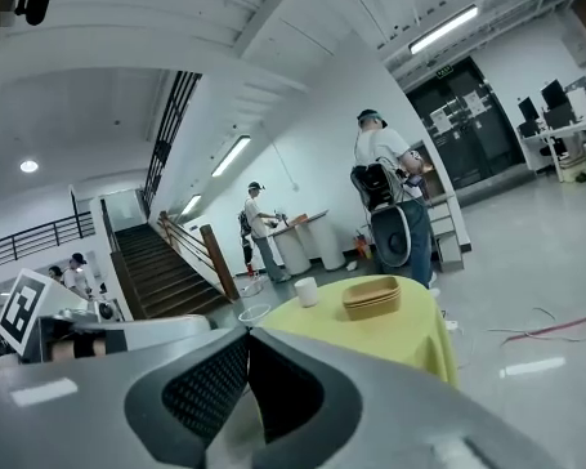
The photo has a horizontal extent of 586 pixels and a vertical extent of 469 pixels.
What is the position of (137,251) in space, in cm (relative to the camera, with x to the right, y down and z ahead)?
(-346.2, 40.0, 350.3)

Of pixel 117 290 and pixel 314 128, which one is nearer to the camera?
pixel 117 290

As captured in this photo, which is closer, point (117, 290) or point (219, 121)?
point (117, 290)

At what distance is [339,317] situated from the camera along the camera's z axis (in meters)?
0.560

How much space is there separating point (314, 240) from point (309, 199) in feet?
2.276

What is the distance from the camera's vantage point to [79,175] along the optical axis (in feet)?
12.553

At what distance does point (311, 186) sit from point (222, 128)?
5.122 ft

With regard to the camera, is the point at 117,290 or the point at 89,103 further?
the point at 89,103

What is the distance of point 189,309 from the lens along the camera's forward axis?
2375mm

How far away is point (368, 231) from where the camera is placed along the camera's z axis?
2441 mm

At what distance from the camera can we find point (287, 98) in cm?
254.1

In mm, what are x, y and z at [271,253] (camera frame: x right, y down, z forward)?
(-323, 281, 2901)

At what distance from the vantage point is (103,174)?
14.632 ft

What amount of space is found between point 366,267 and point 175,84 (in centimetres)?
371.2

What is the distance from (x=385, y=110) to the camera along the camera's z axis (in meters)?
1.916

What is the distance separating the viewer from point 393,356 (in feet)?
1.082

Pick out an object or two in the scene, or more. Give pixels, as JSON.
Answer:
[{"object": "container", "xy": [371, 295]}]

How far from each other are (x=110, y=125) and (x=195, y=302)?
17.916 feet
